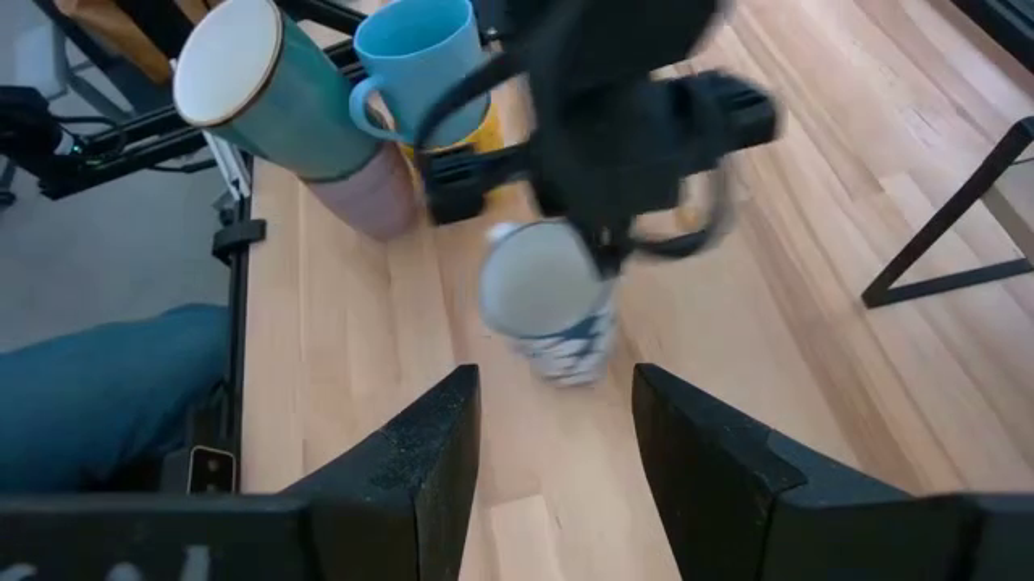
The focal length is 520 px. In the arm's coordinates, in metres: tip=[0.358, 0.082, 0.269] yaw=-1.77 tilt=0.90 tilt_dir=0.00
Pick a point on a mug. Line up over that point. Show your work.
Mug: at (260, 87)
Going straight down, the gripper lands at: (627, 524)
Gap right in the image ≈ -0.181 m
Gap up in the image ≈ 0.225 m
Image right, in the arm's axes = (cos(yaw), sin(yaw)) = (cos(-1.77), sin(-1.77)) = (-0.198, -0.980)
Image up, in the arm's axes = (-sin(yaw), cos(yaw)) = (0.980, -0.198)
Move = gap right × image right + gap up × image up = -0.181 × (-0.198, -0.980) + 0.225 × (0.980, -0.198) = (0.256, 0.133) m
New position = tip + move = (0.358, 0.082) + (0.256, 0.133) = (0.614, 0.215) m
Length of the move = √(0.256² + 0.133²) = 0.288 m
Lined up to begin with (within 0.02 m)? 0.288 ≥ 0.02, so no
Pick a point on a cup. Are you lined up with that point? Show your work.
Cup: at (543, 291)
Going straight down, the gripper lands at: (627, 524)
Gap right in the image ≈ -0.032 m
Gap up in the image ≈ 0.122 m
Image right, in the arm's axes = (cos(yaw), sin(yaw)) = (cos(-1.77), sin(-1.77)) = (-0.198, -0.980)
Image up, in the arm's axes = (-sin(yaw), cos(yaw)) = (0.980, -0.198)
Move = gap right × image right + gap up × image up = -0.032 × (-0.198, -0.980) + 0.122 × (0.980, -0.198) = (0.126, 0.007) m
New position = tip + move = (0.358, 0.082) + (0.126, 0.007) = (0.484, 0.089) m
Length of the move = √(0.126² + 0.007²) = 0.126 m
Lined up (within 0.02 m)? 0.126 ≥ 0.02, so no
